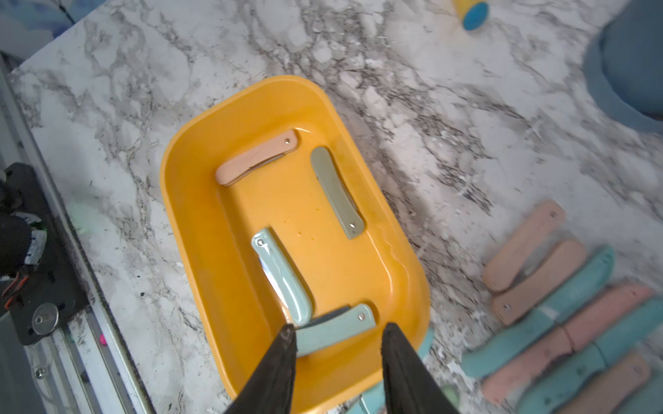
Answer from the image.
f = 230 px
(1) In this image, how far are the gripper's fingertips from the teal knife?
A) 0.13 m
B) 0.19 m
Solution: A)
